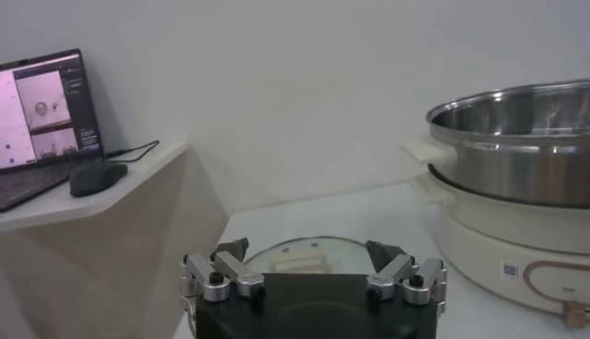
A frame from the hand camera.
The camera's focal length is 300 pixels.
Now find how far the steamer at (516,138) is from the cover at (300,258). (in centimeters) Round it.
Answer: It's about 30 cm.
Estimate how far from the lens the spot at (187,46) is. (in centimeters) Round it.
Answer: I'd estimate 67 cm.
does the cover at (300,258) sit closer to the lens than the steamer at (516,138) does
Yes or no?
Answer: No
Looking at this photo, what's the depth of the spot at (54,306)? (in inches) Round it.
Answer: Estimated at 37 in.
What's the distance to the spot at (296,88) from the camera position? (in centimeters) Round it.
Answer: Maybe 69 cm.
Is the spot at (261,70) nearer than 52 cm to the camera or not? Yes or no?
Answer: No
